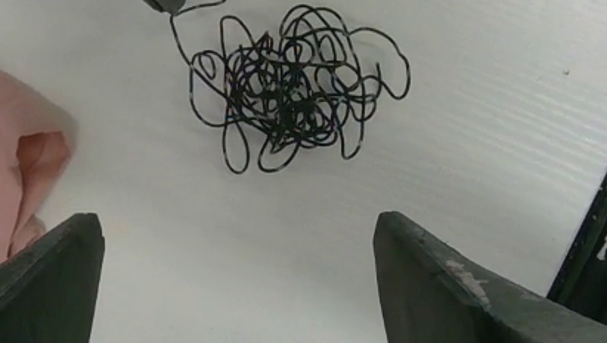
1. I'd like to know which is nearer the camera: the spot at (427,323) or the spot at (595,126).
That's the spot at (427,323).
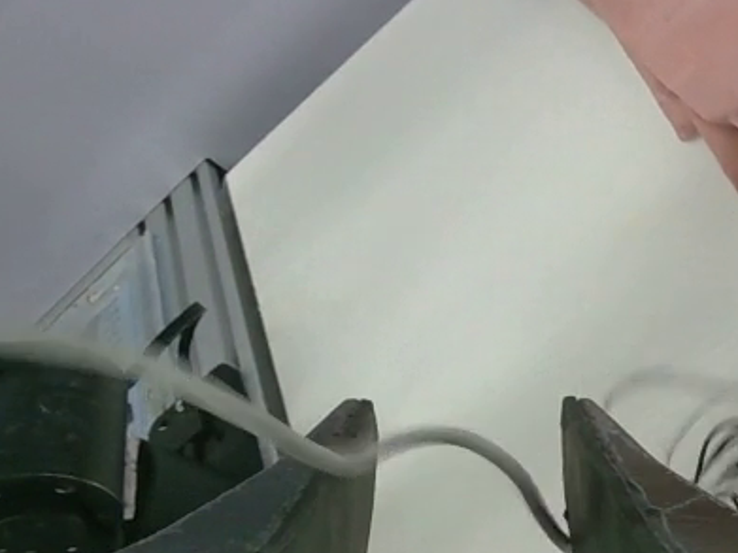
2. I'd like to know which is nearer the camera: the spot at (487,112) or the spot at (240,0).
That's the spot at (487,112).
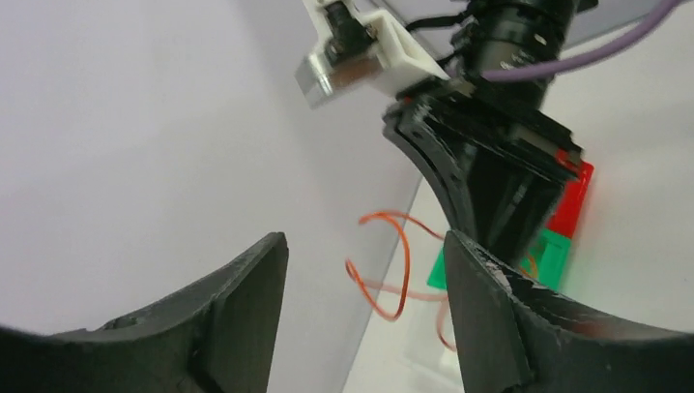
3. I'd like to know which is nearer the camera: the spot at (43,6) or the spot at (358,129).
That's the spot at (43,6).
